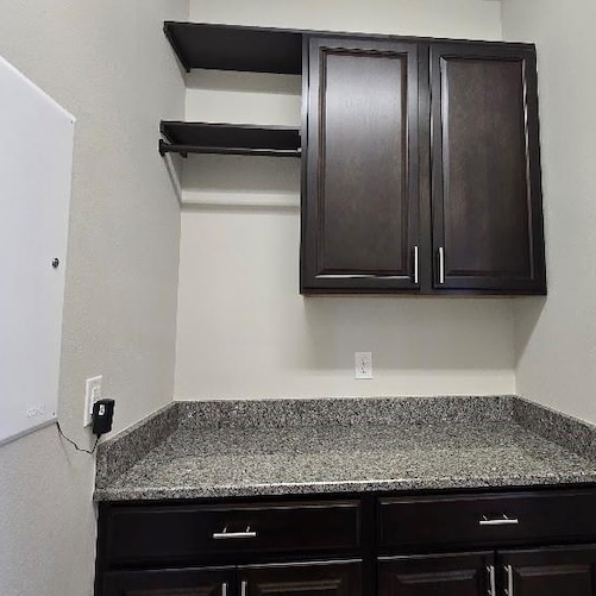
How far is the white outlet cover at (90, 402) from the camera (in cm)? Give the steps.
Endpoints: (91, 377), (89, 426)
Actual span ≈ 13.1 cm
Apparent span = √((91 - 89)² + (426 - 377)²) = 49 px
Focal length ≈ 490 px
Depth = focal length × actual span / apparent span = 490 × 13.1 / 49 = 131.0 cm
